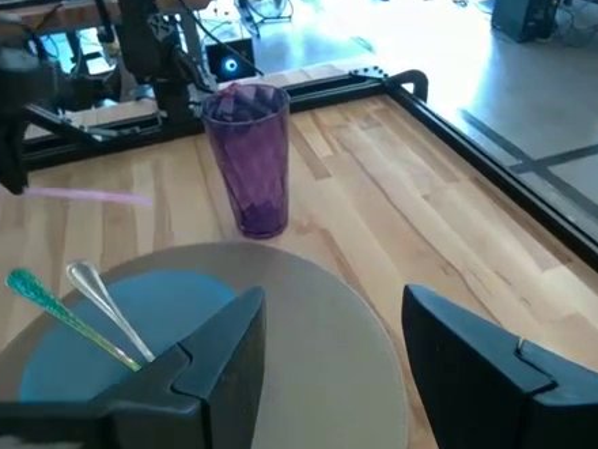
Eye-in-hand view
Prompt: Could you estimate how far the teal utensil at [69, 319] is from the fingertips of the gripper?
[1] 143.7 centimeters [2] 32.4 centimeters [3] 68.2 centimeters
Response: [2] 32.4 centimeters

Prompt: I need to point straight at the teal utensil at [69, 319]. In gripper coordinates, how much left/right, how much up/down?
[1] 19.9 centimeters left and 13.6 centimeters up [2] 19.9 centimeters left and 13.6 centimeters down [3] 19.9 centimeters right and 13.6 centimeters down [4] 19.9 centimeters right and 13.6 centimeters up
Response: [2] 19.9 centimeters left and 13.6 centimeters down

